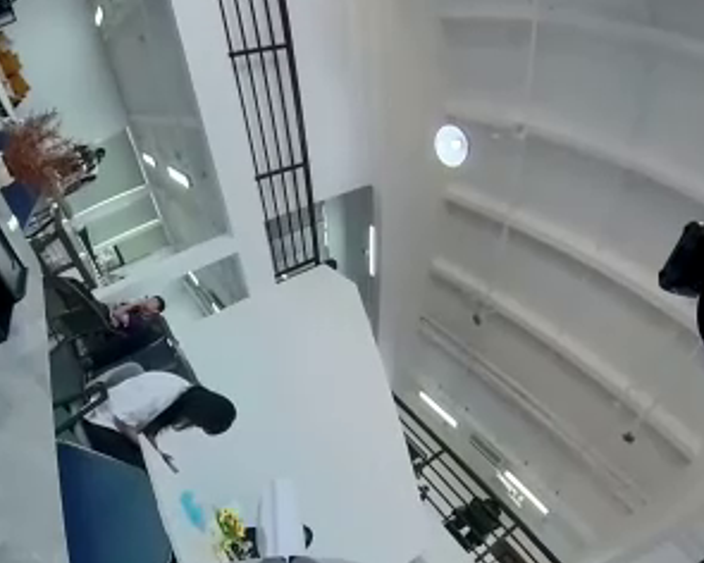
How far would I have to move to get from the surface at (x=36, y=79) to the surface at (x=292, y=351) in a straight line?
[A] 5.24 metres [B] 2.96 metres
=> [A] 5.24 metres
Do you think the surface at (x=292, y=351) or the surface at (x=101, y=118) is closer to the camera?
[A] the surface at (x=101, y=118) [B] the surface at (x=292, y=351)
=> [B] the surface at (x=292, y=351)
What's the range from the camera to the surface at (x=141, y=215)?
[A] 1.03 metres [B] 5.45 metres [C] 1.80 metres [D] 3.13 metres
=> [B] 5.45 metres
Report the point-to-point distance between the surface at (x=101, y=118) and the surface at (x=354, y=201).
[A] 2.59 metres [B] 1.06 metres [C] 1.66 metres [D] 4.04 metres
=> [D] 4.04 metres
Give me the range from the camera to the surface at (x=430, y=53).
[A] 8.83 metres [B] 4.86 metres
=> [B] 4.86 metres
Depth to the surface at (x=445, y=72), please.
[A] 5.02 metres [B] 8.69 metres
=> [A] 5.02 metres
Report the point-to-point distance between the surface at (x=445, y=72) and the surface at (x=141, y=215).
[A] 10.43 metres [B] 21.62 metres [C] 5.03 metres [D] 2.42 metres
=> [C] 5.03 metres
